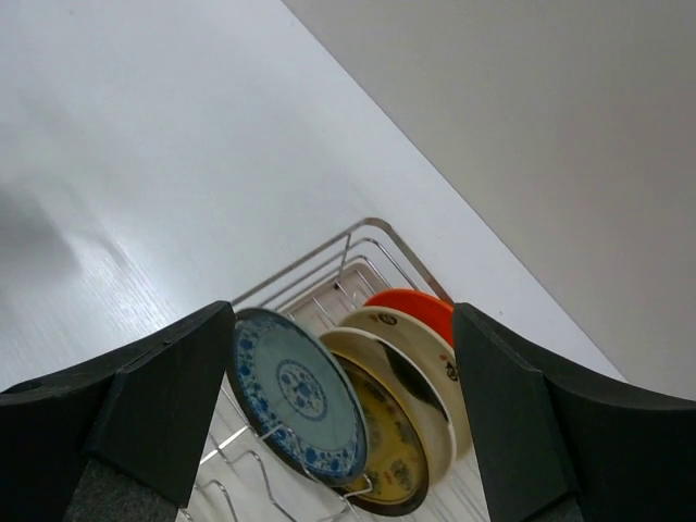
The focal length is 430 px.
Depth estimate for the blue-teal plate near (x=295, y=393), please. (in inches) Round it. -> 13 in
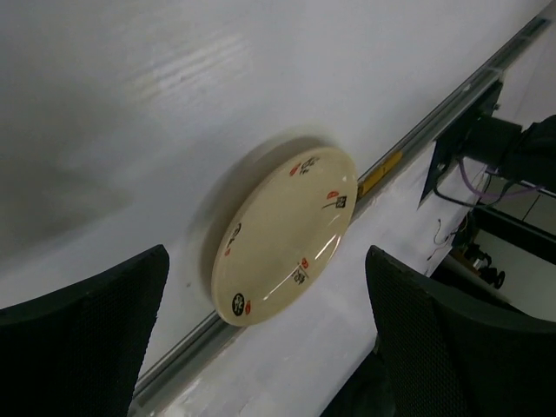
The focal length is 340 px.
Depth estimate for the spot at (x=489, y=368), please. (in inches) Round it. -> 2 in
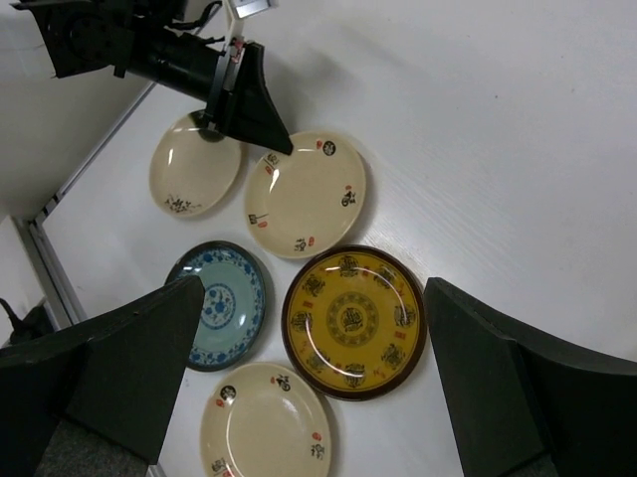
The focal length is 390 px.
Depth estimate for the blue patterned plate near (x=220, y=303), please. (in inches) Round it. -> 18 in
